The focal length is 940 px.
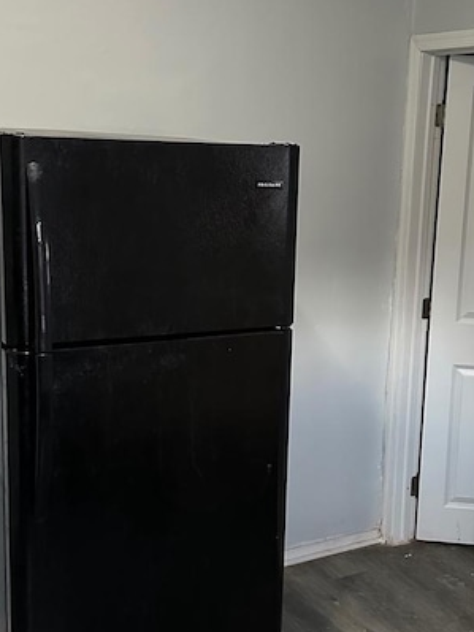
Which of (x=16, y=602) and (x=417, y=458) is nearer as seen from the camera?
(x=16, y=602)

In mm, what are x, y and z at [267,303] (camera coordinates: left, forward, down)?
(-77, 2354, -31)

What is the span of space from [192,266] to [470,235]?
153 cm

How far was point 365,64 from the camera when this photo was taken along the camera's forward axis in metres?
3.27

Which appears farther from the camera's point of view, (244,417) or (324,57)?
(324,57)

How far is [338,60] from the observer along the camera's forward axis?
10.6ft

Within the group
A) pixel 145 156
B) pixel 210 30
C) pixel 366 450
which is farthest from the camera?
pixel 366 450

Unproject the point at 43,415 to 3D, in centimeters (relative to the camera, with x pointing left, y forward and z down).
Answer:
(43, 216, 22)

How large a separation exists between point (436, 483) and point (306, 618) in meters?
0.82

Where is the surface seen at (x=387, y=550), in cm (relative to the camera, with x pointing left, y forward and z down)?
(-59, 363, 91)

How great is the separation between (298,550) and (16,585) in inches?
60.1

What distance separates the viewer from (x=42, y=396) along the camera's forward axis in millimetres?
2150

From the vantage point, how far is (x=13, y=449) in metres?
2.17

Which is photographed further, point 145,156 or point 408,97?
point 408,97

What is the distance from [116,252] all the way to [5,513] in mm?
656

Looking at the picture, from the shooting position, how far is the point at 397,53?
3331mm

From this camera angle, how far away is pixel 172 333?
7.40 ft

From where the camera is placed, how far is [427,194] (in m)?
3.43

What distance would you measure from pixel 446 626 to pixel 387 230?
4.60ft

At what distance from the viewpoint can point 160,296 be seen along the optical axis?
2.22m

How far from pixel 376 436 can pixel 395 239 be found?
0.76 meters

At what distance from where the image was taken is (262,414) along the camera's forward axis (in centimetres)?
241

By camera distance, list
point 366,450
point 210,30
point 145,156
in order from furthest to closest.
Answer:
1. point 366,450
2. point 210,30
3. point 145,156
